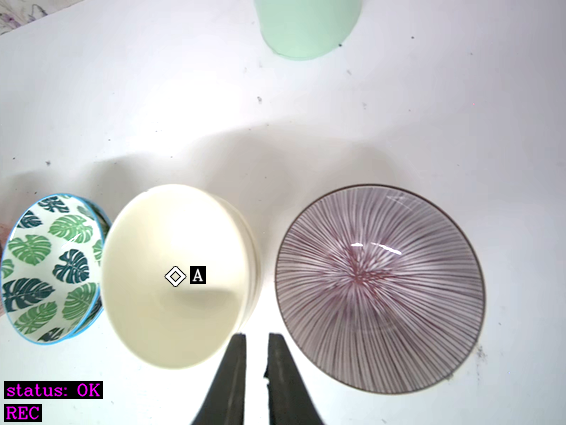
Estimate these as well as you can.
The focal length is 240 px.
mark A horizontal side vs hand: left
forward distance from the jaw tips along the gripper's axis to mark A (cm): 9.9
